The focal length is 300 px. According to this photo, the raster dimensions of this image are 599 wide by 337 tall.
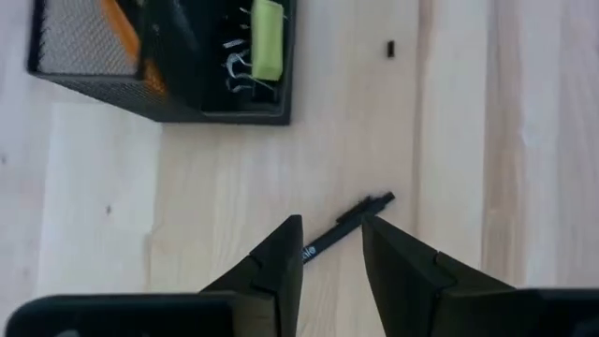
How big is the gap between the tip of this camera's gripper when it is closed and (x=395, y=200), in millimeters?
116

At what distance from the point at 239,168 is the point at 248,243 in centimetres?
5.5

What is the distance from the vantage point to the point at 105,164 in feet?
0.770

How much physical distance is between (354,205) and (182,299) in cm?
18.6

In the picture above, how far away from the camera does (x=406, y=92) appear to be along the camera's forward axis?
0.215m

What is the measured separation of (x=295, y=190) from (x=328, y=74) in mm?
88

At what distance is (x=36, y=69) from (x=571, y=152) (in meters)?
0.310

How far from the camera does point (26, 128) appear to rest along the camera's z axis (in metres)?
0.243

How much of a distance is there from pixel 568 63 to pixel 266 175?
0.732 feet

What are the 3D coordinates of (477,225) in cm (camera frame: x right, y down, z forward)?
(12.0, 3.6, 20.6)

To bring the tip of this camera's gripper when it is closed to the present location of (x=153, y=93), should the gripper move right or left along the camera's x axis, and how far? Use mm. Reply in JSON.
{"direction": "left", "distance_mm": 86}

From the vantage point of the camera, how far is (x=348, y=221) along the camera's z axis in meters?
0.213

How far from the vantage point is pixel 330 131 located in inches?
8.62

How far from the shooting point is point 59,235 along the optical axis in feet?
0.772

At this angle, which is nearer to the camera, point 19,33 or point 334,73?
point 334,73

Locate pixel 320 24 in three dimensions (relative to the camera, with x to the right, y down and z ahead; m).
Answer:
(0.014, -0.109, 0.224)

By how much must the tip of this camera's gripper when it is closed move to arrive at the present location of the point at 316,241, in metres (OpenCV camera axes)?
(0.000, 0.029, 0.104)

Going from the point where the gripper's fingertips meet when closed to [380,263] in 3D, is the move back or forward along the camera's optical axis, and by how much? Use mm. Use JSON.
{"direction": "back", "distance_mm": 23}

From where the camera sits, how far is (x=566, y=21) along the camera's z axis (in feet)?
0.681

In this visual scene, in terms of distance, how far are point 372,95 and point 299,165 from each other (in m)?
0.072

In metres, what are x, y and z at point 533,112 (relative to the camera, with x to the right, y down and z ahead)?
(0.160, -0.041, 0.206)

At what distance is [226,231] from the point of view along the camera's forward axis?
0.729 ft

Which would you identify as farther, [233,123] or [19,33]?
[19,33]

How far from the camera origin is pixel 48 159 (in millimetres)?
240
